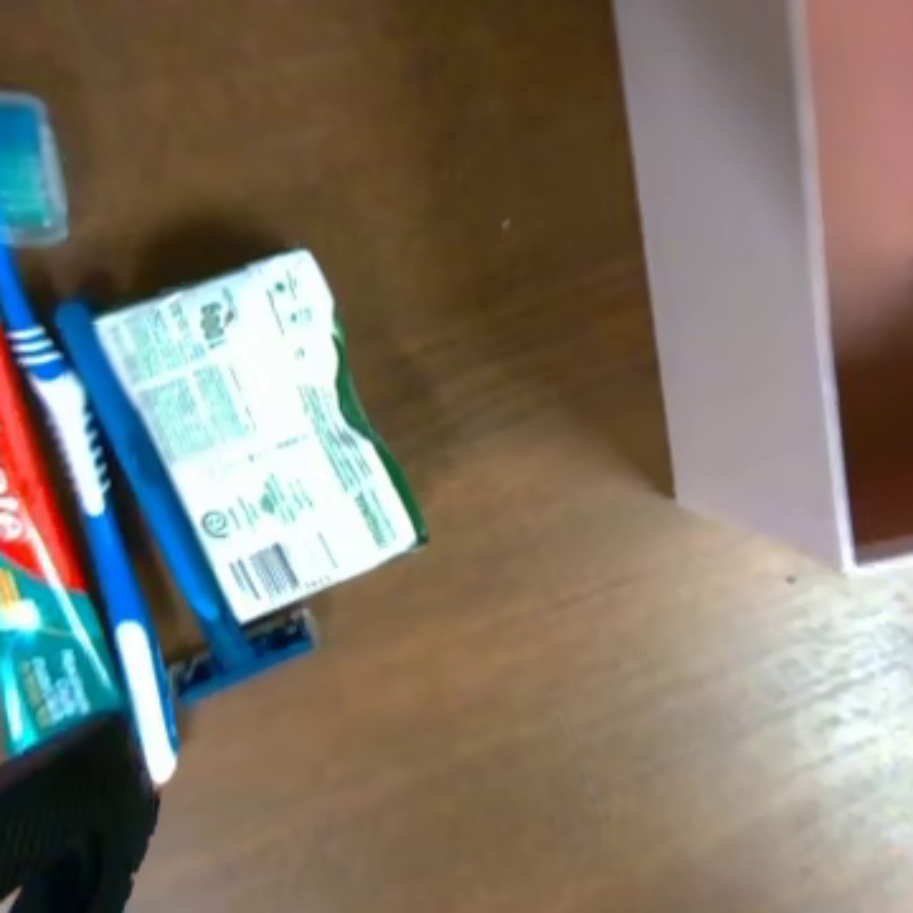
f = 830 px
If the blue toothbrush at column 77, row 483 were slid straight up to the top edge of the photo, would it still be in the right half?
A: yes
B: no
B

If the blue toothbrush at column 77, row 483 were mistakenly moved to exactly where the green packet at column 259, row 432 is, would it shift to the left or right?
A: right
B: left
A

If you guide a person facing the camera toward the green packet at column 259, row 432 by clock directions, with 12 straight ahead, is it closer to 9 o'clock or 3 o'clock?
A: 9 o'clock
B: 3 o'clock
B

